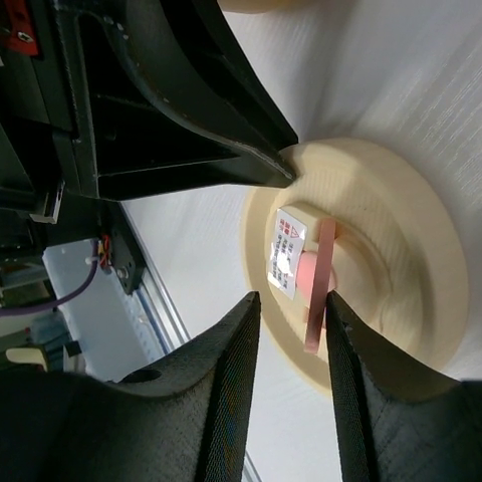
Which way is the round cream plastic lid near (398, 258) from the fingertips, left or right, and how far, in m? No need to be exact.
Right: 0.04 metres.

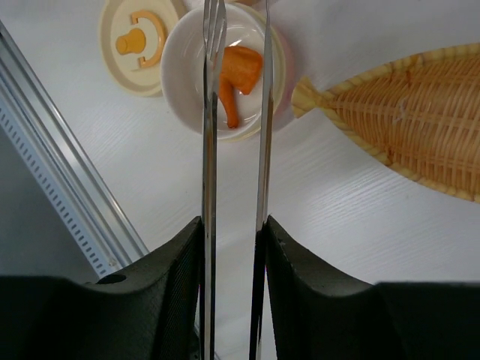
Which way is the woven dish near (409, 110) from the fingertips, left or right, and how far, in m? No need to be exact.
Right: 0.14 metres.

